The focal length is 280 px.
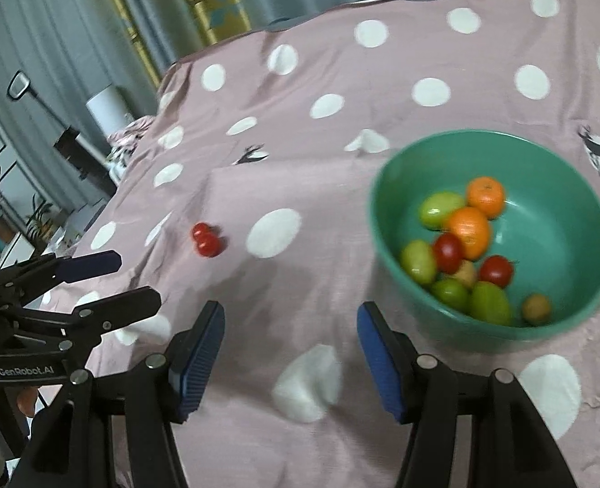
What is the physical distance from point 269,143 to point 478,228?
37.8 centimetres

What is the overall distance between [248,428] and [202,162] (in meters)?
0.47

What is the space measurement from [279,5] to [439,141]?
880 mm

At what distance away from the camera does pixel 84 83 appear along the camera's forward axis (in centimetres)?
94.5

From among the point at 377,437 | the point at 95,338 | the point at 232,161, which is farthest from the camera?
the point at 232,161

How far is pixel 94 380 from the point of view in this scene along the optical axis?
62 millimetres

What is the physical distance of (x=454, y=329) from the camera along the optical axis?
0.14m

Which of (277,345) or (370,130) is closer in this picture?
(277,345)

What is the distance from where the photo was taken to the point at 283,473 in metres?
0.14

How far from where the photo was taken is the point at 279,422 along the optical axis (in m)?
0.15

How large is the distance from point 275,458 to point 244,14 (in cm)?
119.0

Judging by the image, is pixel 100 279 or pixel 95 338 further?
pixel 100 279

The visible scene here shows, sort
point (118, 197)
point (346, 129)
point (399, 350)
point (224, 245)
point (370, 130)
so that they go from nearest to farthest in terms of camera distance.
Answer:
point (399, 350) → point (224, 245) → point (370, 130) → point (346, 129) → point (118, 197)

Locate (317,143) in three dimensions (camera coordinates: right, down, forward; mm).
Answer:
(28, -157, 416)

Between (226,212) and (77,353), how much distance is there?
29.7 cm

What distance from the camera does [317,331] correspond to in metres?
0.21

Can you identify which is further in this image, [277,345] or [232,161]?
[232,161]

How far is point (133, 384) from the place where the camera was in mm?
61

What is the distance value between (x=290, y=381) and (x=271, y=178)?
10.04 inches

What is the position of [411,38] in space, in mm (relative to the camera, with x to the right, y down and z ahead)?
(220, -394, 395)

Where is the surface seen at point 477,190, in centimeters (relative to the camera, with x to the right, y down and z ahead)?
(17.0, -5.0, 22.3)

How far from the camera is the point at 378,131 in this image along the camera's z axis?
0.39 meters

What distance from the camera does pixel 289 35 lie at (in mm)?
477
